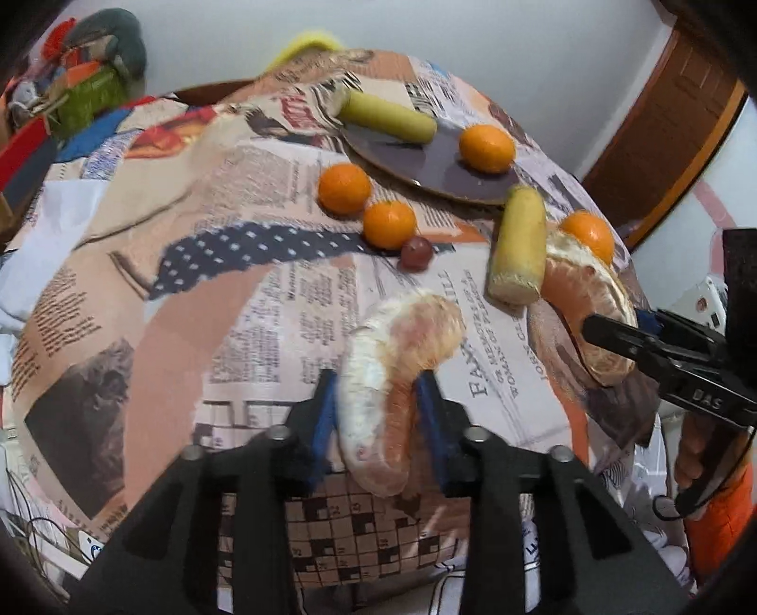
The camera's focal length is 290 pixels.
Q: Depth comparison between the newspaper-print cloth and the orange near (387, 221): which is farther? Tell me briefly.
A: I'd go with the orange.
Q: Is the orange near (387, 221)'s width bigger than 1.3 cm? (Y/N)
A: Y
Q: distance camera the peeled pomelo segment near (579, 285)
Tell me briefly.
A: It's roughly 16.8 cm from the lens.
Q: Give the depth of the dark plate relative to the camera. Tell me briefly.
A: The depth is 25.9 cm.
